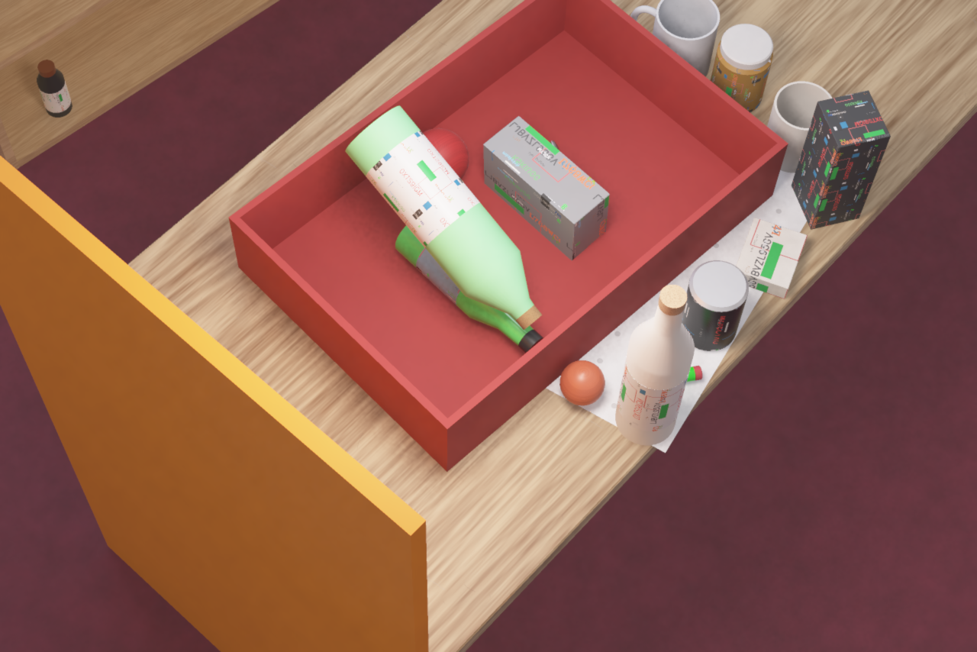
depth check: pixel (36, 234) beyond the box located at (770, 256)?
no
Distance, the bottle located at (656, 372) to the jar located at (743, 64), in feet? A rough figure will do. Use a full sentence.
The Euclidean distance from the bottle located at (656, 372) to the jar located at (743, 64) measures 2 feet.
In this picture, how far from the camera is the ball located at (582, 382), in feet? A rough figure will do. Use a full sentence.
Measured from the camera, the ball located at (582, 382) is 7 feet away.
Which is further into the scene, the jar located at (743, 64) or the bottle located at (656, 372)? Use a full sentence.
Between the jar located at (743, 64) and the bottle located at (656, 372), the object deeper in the scene is the jar.
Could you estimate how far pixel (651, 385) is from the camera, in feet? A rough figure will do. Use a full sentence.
The estimated depth of pixel (651, 385) from the camera is 7 feet.
